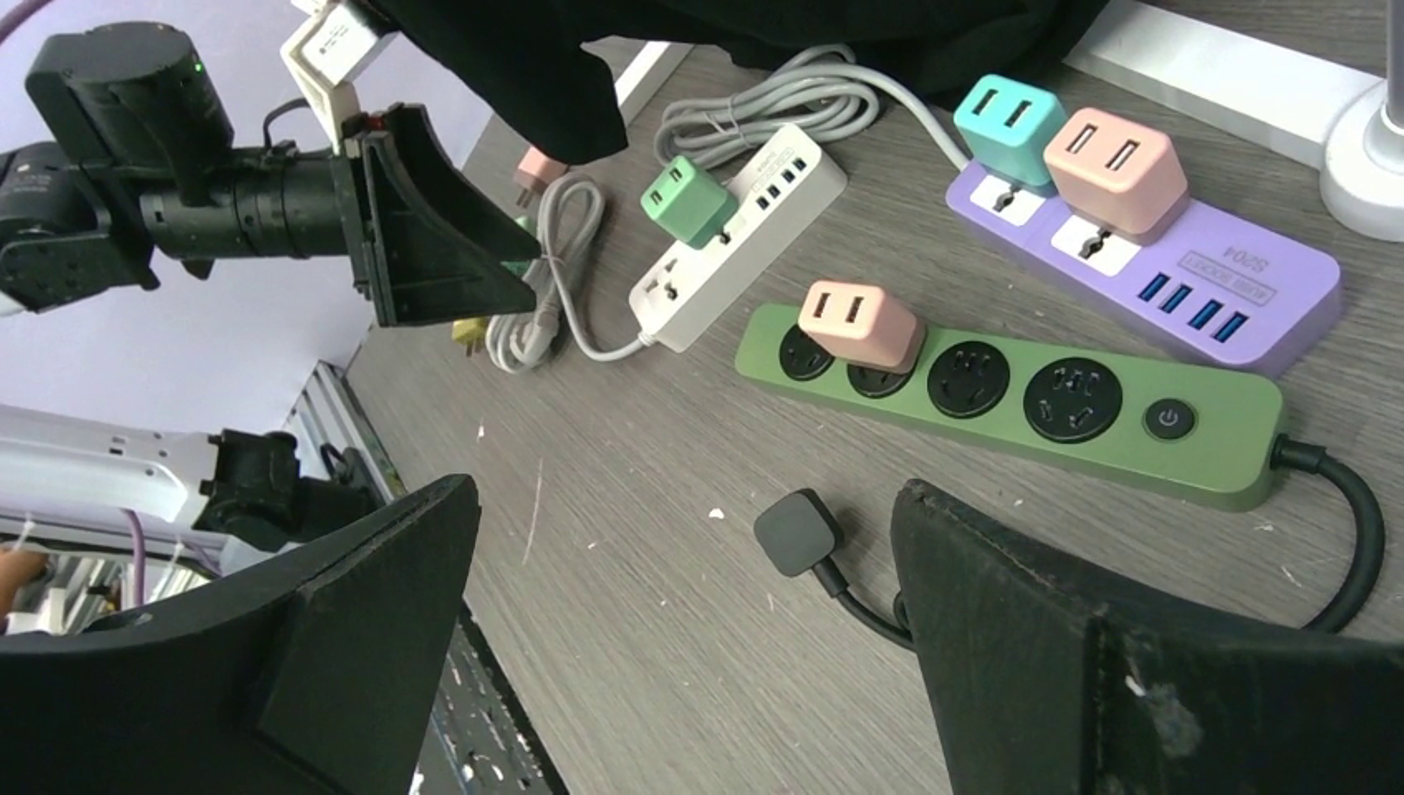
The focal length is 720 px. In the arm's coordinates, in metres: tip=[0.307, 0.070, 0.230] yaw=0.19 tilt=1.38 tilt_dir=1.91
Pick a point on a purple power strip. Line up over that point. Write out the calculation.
Purple power strip: pixel (1226, 285)
Going straight down, the gripper lands at: (993, 626)
Gap right in the image ~ 0.116 m
Gap up in the image ~ 0.106 m
Image right, in the arm's axes = (cos(yaw), sin(yaw)) = (cos(0.19), sin(0.19)) = (0.982, 0.189)
Image up, in the arm's axes = (-sin(yaw), cos(yaw)) = (-0.189, 0.982)
Move = gap right * image right + gap up * image up = 0.116 * (0.982, 0.189) + 0.106 * (-0.189, 0.982) = (0.094, 0.126) m
Target = tip + move = (0.307, 0.070) + (0.094, 0.126) = (0.401, 0.196) m
Distance to move = sqrt(0.094**2 + 0.126**2) = 0.157 m
Lined up already (within 0.02 m)? 0.157 >= 0.02, so no
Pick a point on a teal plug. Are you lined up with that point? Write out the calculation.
Teal plug: pixel (1010, 116)
Going straight down, the gripper lands at: (993, 626)
Gap right in the image ~ 0.066 m
Gap up in the image ~ 0.187 m
Image right, in the arm's axes = (cos(yaw), sin(yaw)) = (cos(0.19), sin(0.19)) = (0.982, 0.189)
Image up, in the arm's axes = (-sin(yaw), cos(yaw)) = (-0.189, 0.982)
Move = gap right * image right + gap up * image up = 0.066 * (0.982, 0.189) + 0.187 * (-0.189, 0.982) = (0.029, 0.196) m
Target = tip + move = (0.307, 0.070) + (0.029, 0.196) = (0.336, 0.266) m
Distance to move = sqrt(0.029**2 + 0.196**2) = 0.198 m
Lined up (within 0.02 m)? 0.198 >= 0.02, so no
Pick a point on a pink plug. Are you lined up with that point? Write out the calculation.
Pink plug: pixel (860, 323)
Going straight down, the gripper lands at: (993, 626)
Gap right in the image ~ -0.010 m
Gap up in the image ~ 0.117 m
Image right, in the arm's axes = (cos(yaw), sin(yaw)) = (cos(0.19), sin(0.19)) = (0.982, 0.189)
Image up, in the arm's axes = (-sin(yaw), cos(yaw)) = (-0.189, 0.982)
Move = gap right * image right + gap up * image up = -0.010 * (0.982, 0.189) + 0.117 * (-0.189, 0.982) = (-0.032, 0.113) m
Target = tip + move = (0.307, 0.070) + (-0.032, 0.113) = (0.275, 0.183) m
Distance to move = sqrt((-0.032)**2 + 0.113**2) = 0.117 m
Lined up (within 0.02 m)? 0.117 >= 0.02, so no
